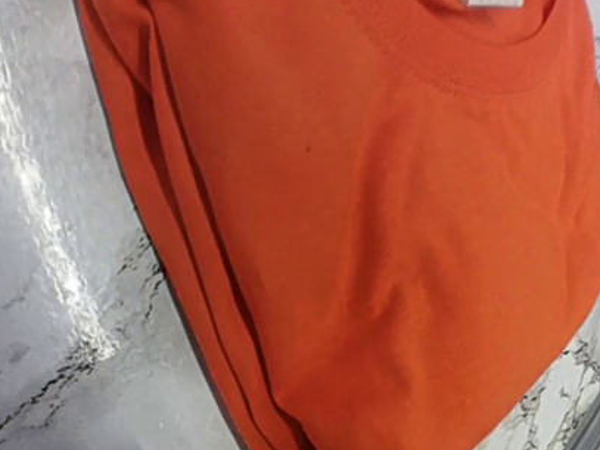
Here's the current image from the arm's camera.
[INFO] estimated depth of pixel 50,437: 0.099 metres
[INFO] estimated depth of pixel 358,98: 0.121 metres
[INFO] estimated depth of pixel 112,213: 0.113 metres
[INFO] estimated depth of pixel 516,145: 0.160 metres
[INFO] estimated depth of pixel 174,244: 0.115 metres
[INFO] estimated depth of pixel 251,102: 0.108 metres
